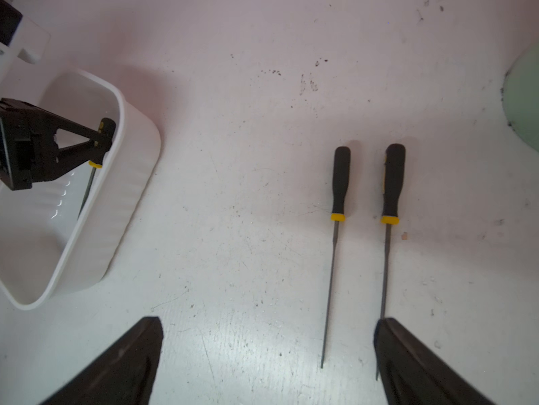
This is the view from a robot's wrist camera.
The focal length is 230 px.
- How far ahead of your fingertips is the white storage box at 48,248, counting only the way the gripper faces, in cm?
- 19.9 cm more.
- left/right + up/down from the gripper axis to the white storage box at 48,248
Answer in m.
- Go 0.327 m to the left and 0.113 m down.
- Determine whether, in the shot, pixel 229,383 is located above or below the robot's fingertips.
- Pixel 229,383 appears below the robot's fingertips in the shot.
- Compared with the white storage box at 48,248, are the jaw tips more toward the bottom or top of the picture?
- The jaw tips are nearer the bottom of the picture than the white storage box at 48,248.
